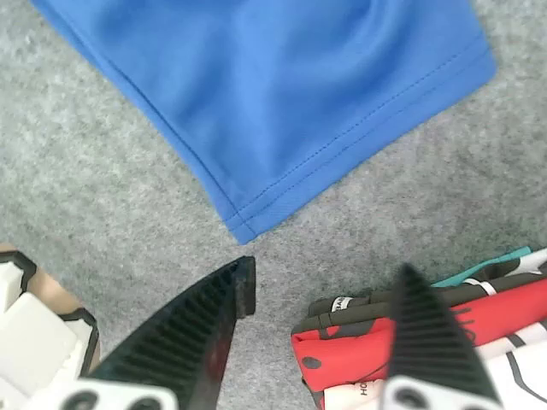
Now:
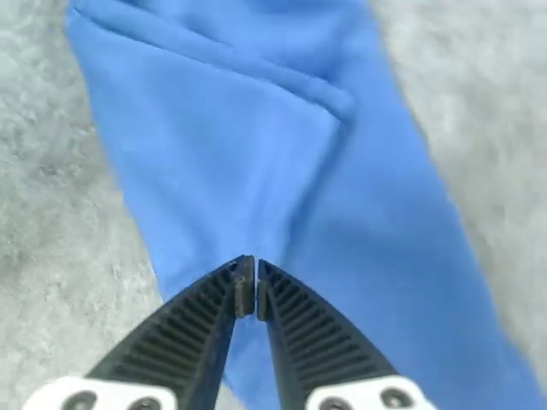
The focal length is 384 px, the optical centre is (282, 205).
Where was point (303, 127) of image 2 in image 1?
out of view
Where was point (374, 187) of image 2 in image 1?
out of view
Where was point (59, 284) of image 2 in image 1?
out of view
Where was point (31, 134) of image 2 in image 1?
out of view
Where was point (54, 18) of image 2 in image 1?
out of view
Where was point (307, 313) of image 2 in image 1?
on the gripper
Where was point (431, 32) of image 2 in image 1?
out of view
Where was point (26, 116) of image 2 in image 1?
out of view
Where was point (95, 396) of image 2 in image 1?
on the gripper
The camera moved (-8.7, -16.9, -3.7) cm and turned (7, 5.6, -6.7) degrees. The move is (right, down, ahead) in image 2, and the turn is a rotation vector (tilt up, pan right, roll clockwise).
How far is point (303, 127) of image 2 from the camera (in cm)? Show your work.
Same point in image 1: out of view, so can't triangulate
Estimated depth ≈ 16.1 cm
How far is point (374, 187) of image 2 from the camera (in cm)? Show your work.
Same point in image 1: out of view, so can't triangulate
Estimated depth ≈ 17.2 cm
